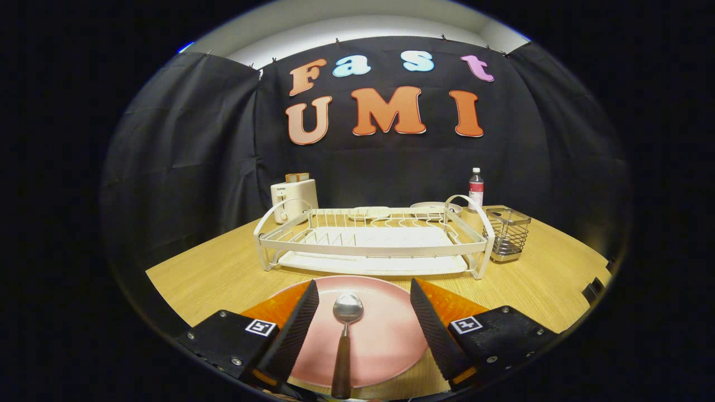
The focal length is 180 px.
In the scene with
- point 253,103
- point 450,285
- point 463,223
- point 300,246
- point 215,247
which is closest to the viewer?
point 450,285

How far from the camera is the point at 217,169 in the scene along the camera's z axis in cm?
70.0

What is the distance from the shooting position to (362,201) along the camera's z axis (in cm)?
86.7

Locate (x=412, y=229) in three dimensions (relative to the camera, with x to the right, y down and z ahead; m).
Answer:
(0.132, 0.063, 0.472)

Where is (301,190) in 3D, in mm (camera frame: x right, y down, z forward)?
(-204, -70, 587)

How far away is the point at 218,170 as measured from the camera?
70.5cm

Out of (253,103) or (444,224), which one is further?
(253,103)

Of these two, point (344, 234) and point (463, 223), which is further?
point (344, 234)

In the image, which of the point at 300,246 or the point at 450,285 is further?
the point at 300,246

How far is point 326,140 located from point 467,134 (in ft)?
2.241

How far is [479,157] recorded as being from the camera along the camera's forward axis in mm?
703

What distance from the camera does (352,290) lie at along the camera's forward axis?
23.4 centimetres

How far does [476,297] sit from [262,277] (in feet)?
1.110

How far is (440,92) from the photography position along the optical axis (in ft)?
2.163

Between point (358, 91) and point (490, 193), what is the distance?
0.868 m

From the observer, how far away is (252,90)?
0.762 m

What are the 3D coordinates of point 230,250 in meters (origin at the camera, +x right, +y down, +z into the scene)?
(-0.345, 0.126, 0.375)

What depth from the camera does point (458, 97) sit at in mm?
646

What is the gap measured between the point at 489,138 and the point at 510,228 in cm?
55.3

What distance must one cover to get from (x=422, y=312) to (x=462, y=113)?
936 mm

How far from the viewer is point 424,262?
11.38 inches

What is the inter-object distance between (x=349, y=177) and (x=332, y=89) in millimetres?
565

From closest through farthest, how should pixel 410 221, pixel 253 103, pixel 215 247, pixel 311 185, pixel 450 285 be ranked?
pixel 450 285 < pixel 215 247 < pixel 410 221 < pixel 311 185 < pixel 253 103
